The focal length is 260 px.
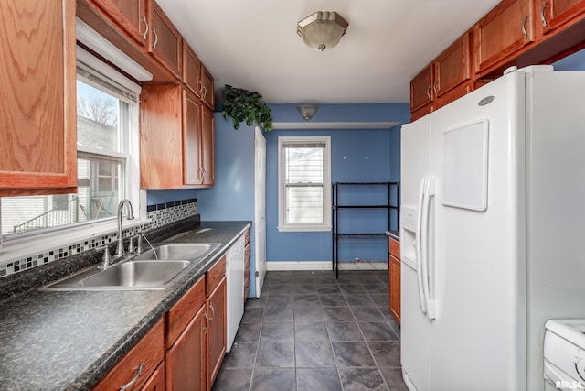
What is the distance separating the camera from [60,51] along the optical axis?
88 cm

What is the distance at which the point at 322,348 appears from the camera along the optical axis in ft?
7.04

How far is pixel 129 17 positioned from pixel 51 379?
1508 mm

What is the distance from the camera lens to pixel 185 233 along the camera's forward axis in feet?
7.98

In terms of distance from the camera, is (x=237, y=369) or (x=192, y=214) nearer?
(x=237, y=369)

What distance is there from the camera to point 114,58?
147 cm

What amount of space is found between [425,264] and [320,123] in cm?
270

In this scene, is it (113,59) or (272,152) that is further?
(272,152)

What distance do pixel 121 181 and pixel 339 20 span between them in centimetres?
190

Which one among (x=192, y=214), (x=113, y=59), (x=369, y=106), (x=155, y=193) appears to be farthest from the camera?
(x=369, y=106)

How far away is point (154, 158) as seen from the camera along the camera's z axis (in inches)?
80.8

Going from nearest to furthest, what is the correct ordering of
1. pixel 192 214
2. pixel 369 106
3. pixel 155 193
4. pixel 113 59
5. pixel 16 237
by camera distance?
pixel 16 237, pixel 113 59, pixel 155 193, pixel 192 214, pixel 369 106

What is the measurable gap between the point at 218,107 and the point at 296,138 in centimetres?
127

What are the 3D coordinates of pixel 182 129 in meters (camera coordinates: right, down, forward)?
(-0.86, -0.52, 2.06)

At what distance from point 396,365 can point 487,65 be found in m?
2.21

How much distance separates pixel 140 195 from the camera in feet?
6.70

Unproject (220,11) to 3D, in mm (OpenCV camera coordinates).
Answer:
(-464, -1188, 1701)

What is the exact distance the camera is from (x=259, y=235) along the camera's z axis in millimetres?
3186

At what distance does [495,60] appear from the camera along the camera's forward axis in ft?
5.58

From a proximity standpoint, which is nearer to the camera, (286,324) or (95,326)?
(95,326)

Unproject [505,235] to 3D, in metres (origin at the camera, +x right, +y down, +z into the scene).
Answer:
(0.73, 0.14, 0.91)

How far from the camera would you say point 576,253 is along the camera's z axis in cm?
90

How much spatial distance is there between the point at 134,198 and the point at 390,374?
89.6 inches
